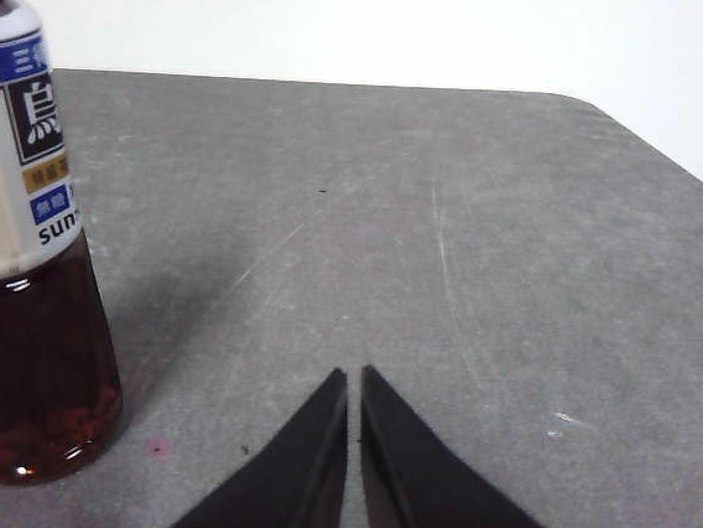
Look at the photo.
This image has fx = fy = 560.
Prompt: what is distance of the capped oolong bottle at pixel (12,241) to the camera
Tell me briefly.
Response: Looks like 168 millimeters.

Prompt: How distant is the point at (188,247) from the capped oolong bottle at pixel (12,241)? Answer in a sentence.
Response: I get 198 millimeters.

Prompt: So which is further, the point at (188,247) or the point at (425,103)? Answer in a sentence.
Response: The point at (425,103) is farther.

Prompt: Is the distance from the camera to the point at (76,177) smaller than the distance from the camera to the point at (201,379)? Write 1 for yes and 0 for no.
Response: 0

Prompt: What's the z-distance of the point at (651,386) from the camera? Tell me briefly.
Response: About 301 millimeters.

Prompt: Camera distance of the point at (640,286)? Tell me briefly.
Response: 379 millimeters, roughly.

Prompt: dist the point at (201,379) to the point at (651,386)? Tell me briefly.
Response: About 235 millimeters, straight-line.

